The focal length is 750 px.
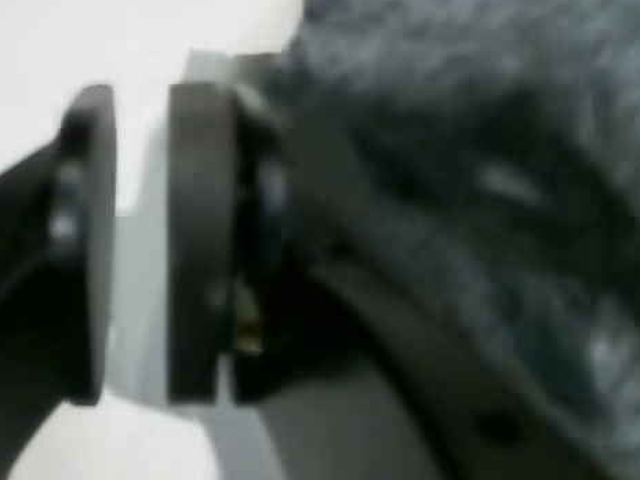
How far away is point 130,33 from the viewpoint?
6.27 inches

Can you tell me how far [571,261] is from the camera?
0.447 feet

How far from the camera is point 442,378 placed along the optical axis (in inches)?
2.88

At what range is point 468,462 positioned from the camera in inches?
2.51

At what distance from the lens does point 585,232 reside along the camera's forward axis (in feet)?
0.444

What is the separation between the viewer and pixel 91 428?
0.547 feet

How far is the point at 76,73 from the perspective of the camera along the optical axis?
6.49 inches

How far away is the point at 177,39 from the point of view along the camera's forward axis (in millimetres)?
155

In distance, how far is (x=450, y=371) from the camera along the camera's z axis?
7.4cm
